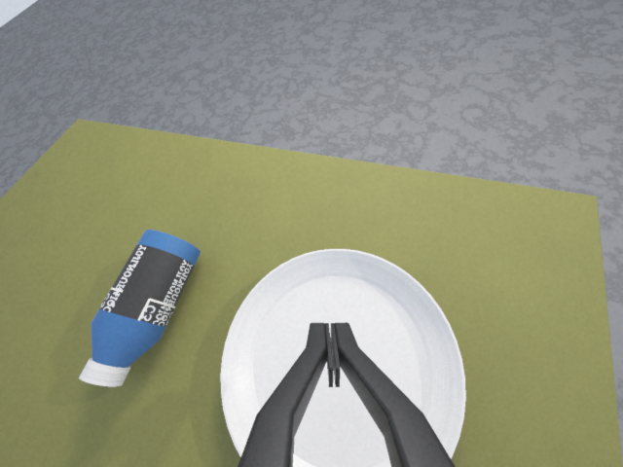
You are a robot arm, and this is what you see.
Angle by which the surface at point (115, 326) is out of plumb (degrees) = 67
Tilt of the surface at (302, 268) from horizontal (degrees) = 44
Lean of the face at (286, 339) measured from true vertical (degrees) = 90
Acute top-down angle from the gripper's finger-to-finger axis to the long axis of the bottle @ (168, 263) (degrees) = 75
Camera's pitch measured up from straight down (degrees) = 29
